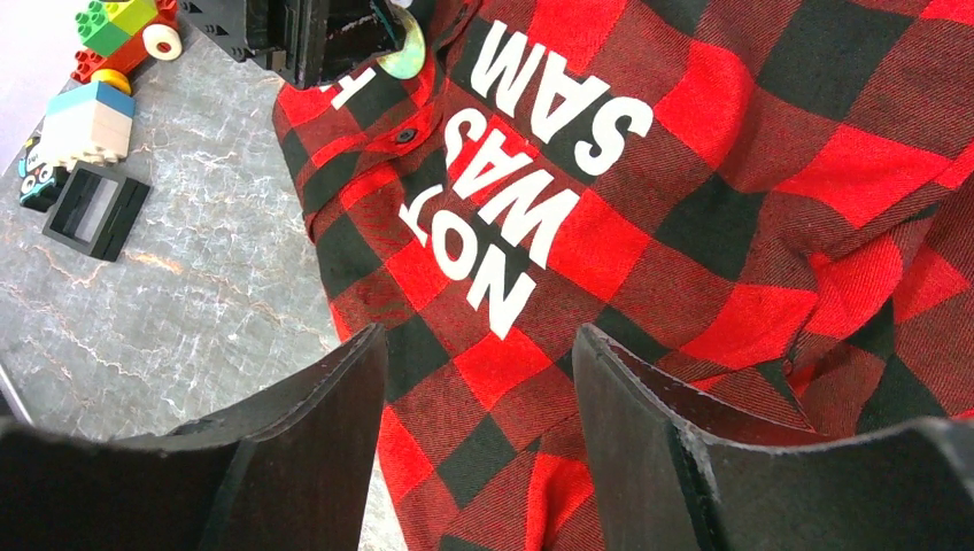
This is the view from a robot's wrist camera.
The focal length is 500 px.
- the garment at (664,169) lateral position vs fingertips: 2.8 inches to the right
- gripper advance to level with the garment: 2.9 inches
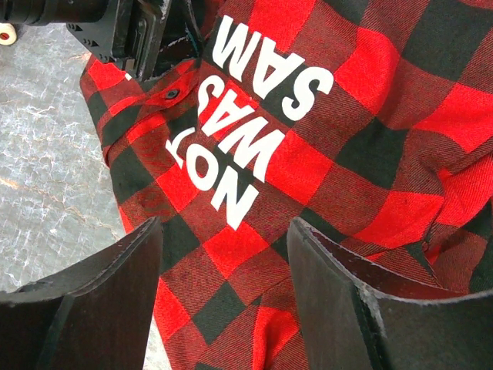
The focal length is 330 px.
- the garment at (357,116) lateral position vs fingertips: 3.0 inches to the right
- gripper advance to level with the garment: 2.9 inches
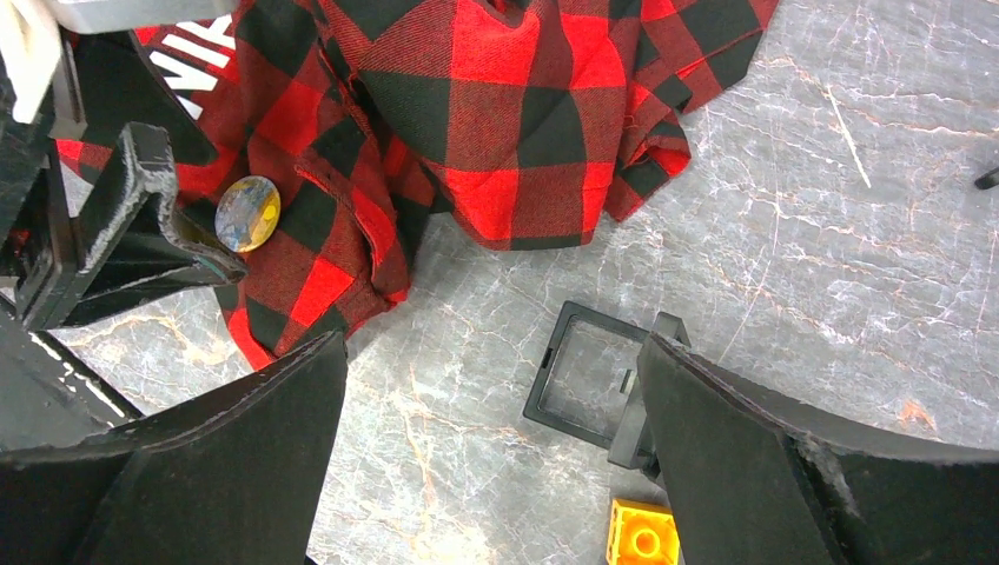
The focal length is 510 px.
- the garment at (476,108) lateral position vs fingertips: 0.3 inches to the left
- gripper advance to level with the garment: 4.4 inches
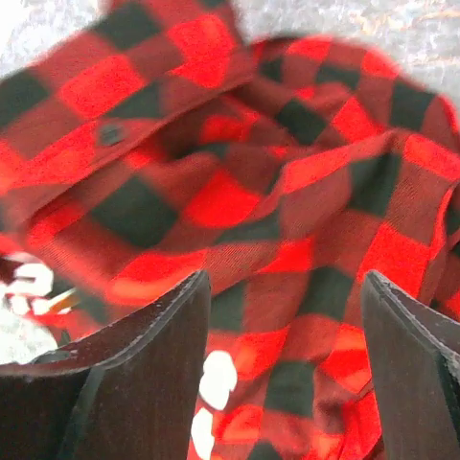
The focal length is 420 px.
- gripper advance to level with the garment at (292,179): 3.2 inches
